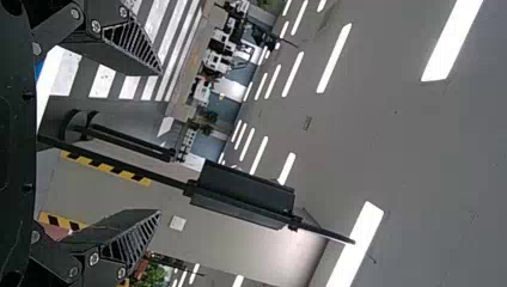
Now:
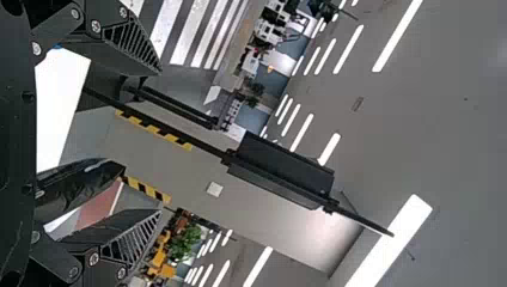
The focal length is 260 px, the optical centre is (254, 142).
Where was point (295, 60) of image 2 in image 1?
[245, 86]
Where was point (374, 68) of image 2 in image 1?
[318, 90]
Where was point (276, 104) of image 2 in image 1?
[231, 130]
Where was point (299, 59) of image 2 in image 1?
[249, 85]
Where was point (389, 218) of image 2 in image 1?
[349, 227]
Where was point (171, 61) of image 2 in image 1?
[120, 96]
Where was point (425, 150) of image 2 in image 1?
[370, 159]
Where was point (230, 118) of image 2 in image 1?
[185, 148]
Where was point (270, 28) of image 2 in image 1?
[218, 57]
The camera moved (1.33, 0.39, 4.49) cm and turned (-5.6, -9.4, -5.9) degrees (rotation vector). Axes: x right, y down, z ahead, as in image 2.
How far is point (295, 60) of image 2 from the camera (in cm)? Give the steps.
Same point in image 1: (245, 86)
Lens distortion: small
With the camera's turn undone = (245, 86) rotated by (5.6, 9.4, 5.9) degrees = (296, 60)
Disparity in x = 296 - 295 = 1 px, too small to triangulate
Estimated depth: about 905.8 cm
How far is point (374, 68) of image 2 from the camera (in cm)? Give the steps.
Same point in image 1: (318, 90)
Lens distortion: small
With the camera's turn undone = (318, 90) rotated by (5.6, 9.4, 5.9) degrees = (375, 69)
Disparity in x = 375 - 374 = 1 px, too small to triangulate
Estimated depth: about 405.4 cm
